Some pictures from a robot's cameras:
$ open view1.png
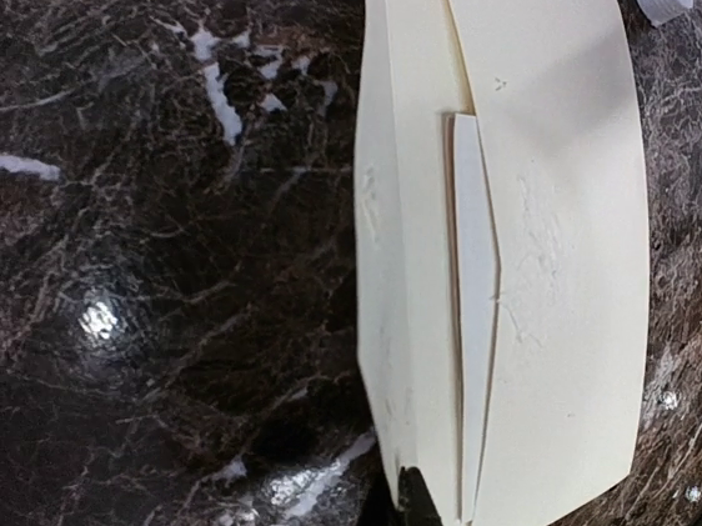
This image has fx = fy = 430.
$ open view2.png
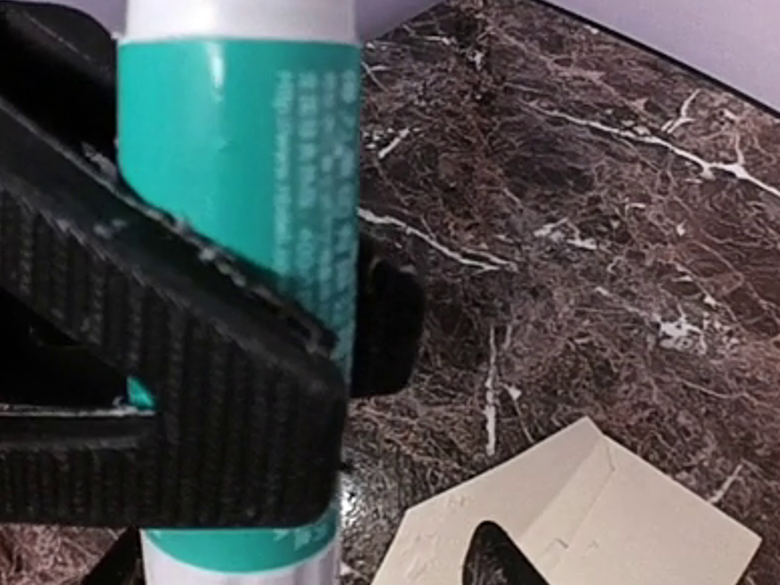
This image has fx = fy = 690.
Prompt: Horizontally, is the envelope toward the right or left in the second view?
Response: right

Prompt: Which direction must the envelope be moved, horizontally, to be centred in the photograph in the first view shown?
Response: left

